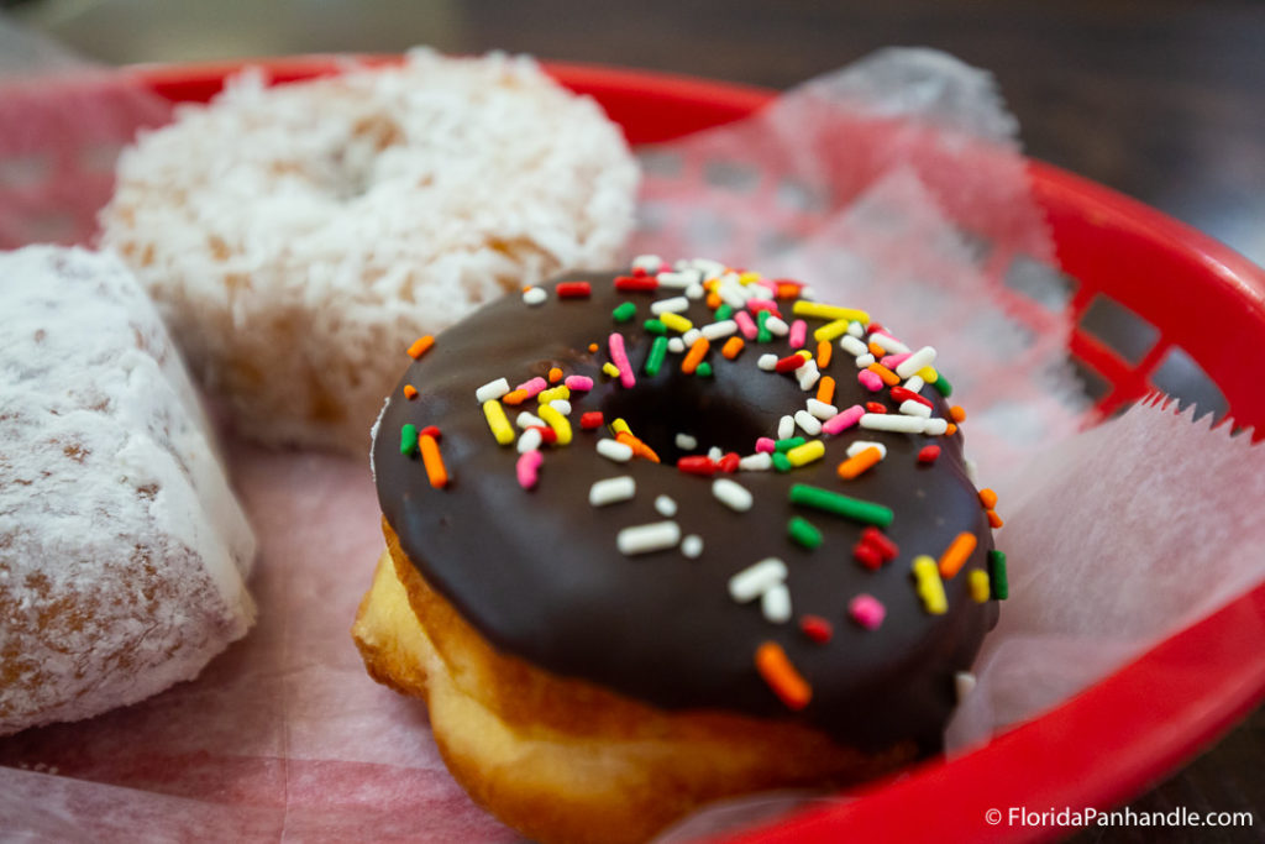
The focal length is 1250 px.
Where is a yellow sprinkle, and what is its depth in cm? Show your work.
Position in the image: (829, 312)
Edges: (791, 307), (867, 318)
Size in pixels = √((867 − 791)² + (318 − 307)²) = 77 px
Actual size ≈ 1.2 cm
Depth = focal length × actual size / size in pixels = 1250 × 1.2 / 77 = 19.5 cm
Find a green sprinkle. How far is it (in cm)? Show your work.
Position in the image: (840, 504)
Edges: (775, 461), (891, 520)
Size in pixels = √((891 − 775)² + (520 − 461)²) = 130 px
Actual size ≈ 1.5 cm
Depth = focal length × actual size / size in pixels = 1250 × 1.5 / 130 = 14.4 cm
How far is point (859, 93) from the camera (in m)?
0.26
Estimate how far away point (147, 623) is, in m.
0.17
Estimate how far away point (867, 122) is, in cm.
25.9
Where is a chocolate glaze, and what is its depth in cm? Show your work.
Position in the image: (677, 597)
Edges: (383, 415), (976, 648)
Size in pixels = √((976 − 383)² + (648 − 415)²) = 637 px
Actual size ≈ 7.4 cm
Depth = focal length × actual size / size in pixels = 1250 × 7.4 / 637 = 14.5 cm
